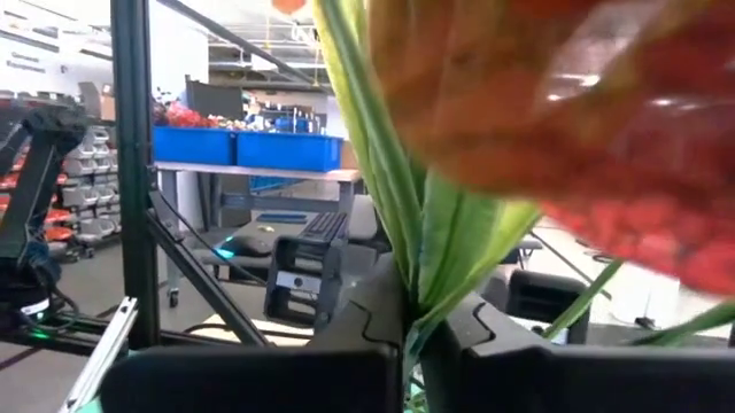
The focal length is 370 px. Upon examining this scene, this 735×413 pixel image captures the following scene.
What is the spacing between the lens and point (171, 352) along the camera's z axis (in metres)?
0.04

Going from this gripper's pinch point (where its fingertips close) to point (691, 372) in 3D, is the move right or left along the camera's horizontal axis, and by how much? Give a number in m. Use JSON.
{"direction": "right", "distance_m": 0.020}

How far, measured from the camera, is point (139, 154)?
1.582 feet

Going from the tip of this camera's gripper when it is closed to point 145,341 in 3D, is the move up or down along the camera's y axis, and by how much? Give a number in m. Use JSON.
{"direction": "down", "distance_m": 0.173}

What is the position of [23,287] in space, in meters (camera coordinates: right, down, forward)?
(-0.557, 0.126, 0.584)

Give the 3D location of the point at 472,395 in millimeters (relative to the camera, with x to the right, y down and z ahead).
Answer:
(17, 32, 63)

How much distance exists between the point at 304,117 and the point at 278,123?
10.98 inches

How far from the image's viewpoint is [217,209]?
3025 millimetres

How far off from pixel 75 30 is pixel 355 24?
466.9 centimetres

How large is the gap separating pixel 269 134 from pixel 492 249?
2.13 meters

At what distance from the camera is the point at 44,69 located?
3.31 meters

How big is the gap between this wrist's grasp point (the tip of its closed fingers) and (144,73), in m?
0.52

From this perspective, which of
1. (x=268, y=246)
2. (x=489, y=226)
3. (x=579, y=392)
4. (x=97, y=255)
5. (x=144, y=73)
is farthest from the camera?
(x=97, y=255)

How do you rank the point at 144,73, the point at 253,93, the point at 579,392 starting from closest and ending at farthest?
the point at 579,392 → the point at 144,73 → the point at 253,93

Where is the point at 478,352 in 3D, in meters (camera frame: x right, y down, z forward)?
(0.017, 0.024, 0.061)

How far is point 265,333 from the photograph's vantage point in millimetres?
605

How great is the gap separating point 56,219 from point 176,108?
186.0 cm

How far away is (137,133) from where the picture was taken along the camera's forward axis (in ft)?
1.57

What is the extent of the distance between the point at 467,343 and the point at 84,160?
403.9 cm

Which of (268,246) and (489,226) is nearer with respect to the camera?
(489,226)

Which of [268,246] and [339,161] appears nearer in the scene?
[268,246]

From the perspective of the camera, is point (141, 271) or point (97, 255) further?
point (97, 255)

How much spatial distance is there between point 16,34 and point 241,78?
72.13 inches

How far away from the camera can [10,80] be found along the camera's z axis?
3156 mm

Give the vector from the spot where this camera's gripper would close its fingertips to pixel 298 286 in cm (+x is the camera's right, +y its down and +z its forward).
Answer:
(-5.9, 3.2, 13.0)

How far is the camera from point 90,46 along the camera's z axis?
11.513 ft

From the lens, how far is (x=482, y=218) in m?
0.07
